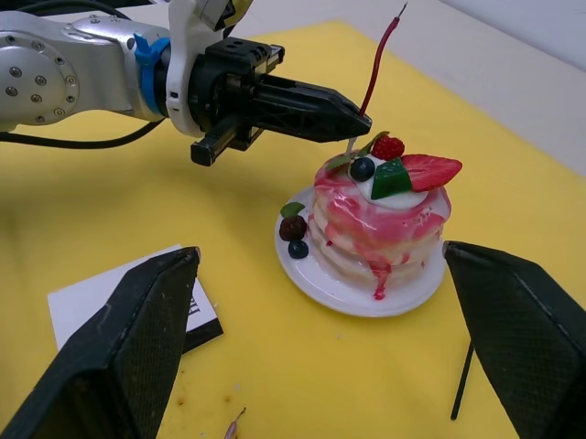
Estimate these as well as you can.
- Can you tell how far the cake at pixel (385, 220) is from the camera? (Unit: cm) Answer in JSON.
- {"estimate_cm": 19.8}
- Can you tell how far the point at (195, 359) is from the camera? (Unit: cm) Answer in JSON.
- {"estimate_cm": 20.4}
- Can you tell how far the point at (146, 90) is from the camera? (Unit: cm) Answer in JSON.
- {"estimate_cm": 22.9}
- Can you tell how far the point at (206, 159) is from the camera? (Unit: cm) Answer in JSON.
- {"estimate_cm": 19.8}
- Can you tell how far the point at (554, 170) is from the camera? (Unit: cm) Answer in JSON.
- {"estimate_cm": 35.7}
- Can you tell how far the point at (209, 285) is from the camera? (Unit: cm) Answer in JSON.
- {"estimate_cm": 23.7}
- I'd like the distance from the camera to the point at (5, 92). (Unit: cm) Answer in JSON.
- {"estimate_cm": 20.7}
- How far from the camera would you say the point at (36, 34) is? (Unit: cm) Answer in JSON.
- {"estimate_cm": 20.2}
